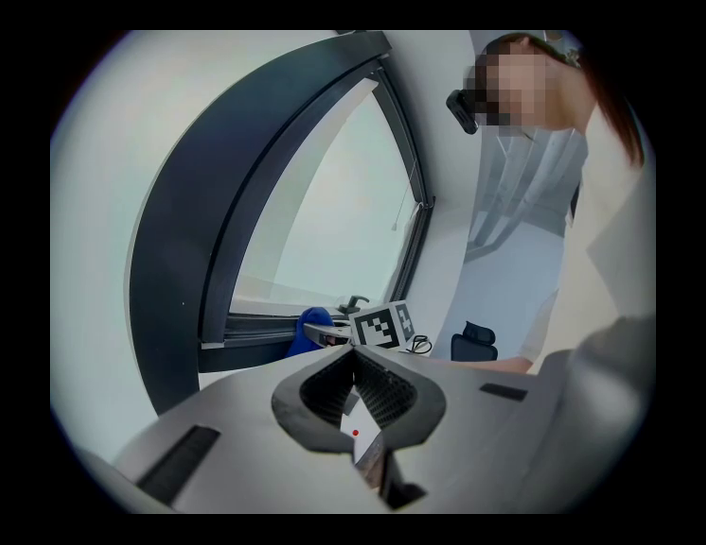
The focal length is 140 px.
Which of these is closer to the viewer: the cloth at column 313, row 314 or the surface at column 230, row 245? The surface at column 230, row 245 sits closer.
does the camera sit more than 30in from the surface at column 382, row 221 No.
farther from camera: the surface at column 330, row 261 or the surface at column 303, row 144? It would be the surface at column 330, row 261.
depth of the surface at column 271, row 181 Roughly 5.9in from the viewpoint.
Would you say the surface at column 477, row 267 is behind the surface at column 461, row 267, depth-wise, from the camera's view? Yes.
